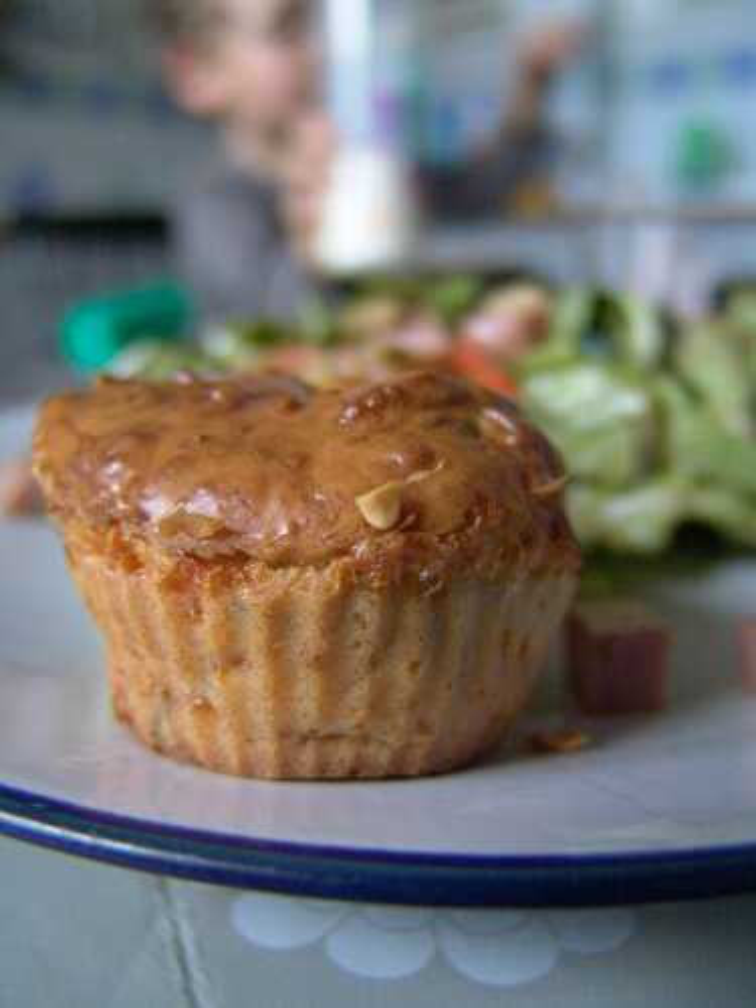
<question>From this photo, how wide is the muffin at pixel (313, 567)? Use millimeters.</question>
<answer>67 millimeters</answer>
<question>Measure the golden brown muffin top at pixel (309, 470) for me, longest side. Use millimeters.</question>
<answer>68 millimeters</answer>
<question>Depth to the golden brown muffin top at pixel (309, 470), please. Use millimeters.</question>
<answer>236 millimeters</answer>
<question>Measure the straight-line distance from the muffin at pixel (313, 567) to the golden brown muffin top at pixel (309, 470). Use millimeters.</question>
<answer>13 millimeters</answer>
